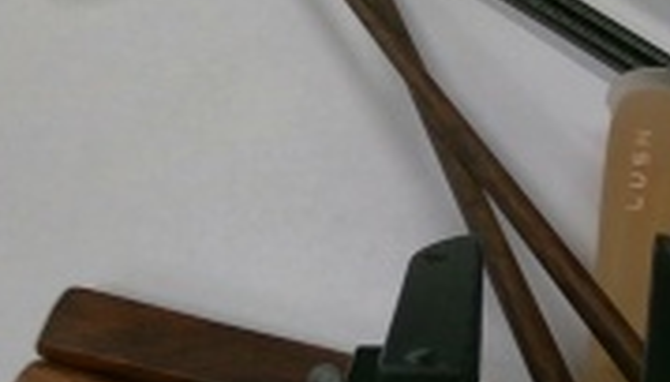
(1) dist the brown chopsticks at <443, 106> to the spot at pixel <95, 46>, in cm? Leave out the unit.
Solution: 9.9
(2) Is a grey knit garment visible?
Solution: Nope.
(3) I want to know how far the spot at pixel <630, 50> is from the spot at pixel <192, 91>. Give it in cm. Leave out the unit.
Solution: 10.8
